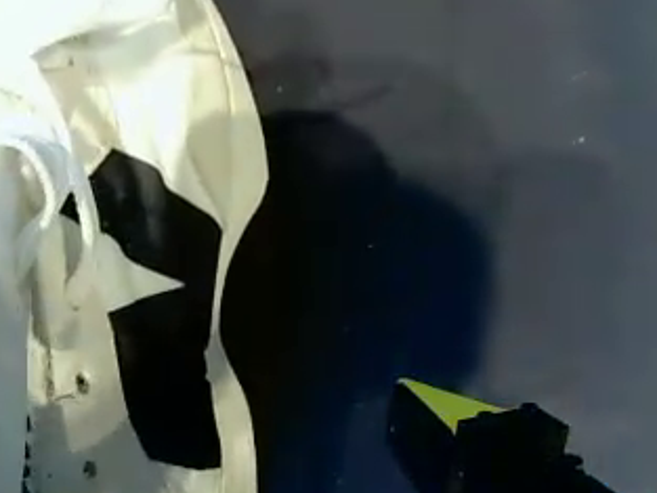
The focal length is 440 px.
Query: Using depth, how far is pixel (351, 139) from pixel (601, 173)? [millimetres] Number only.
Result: 118
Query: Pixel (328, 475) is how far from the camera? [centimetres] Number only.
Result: 18.9
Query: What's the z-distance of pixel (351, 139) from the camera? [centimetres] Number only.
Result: 16.2
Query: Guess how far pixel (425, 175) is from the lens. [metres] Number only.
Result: 0.166
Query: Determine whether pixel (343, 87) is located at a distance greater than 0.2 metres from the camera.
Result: nope
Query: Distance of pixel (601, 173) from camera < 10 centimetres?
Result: nope
